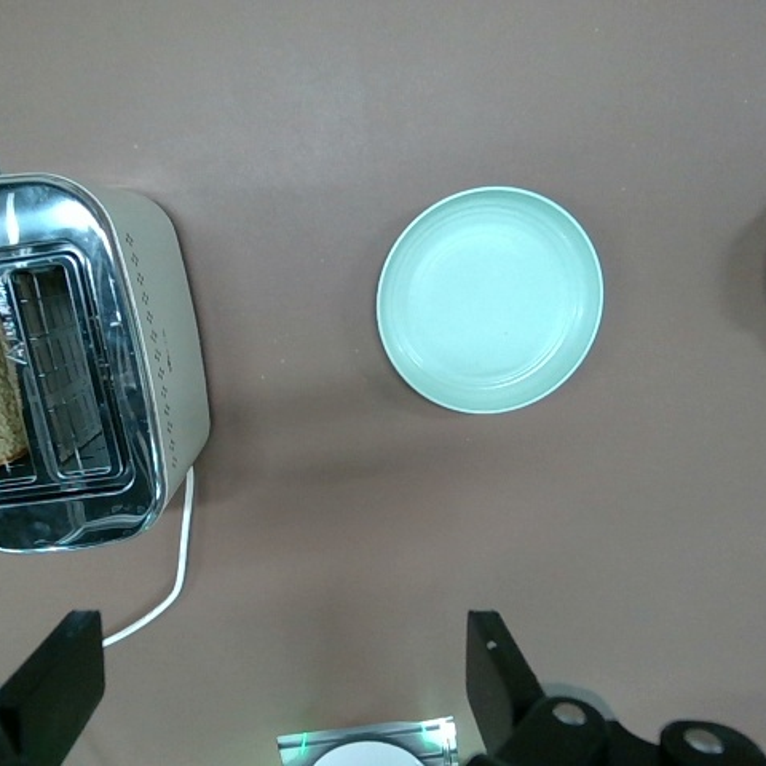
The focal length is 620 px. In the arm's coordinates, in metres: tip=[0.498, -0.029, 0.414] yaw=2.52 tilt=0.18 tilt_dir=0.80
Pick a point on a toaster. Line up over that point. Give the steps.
Toaster: pixel (77, 267)
Going straight down, the gripper lands at: (326, 336)
Error right in the picture ≈ -0.148 m
Error up in the picture ≈ 0.078 m
Picture right, in the arm's axes = (cos(yaw), sin(yaw)) = (cos(2.52), sin(2.52)) = (-0.813, 0.582)
Picture up, in the arm's axes = (-sin(yaw), cos(yaw)) = (-0.582, -0.813)
Move = error right × picture right + error up × picture up = -0.148 × (-0.813, 0.582) + 0.078 × (-0.582, -0.813) = (0.075, -0.150) m
New position = tip + move = (0.498, -0.029) + (0.075, -0.150) = (0.573, -0.179) m
Distance to move = √(0.075² + (-0.150)²) = 0.168 m
Lined up before moving (within 0.02 m)? 0.168 ≥ 0.02, so no
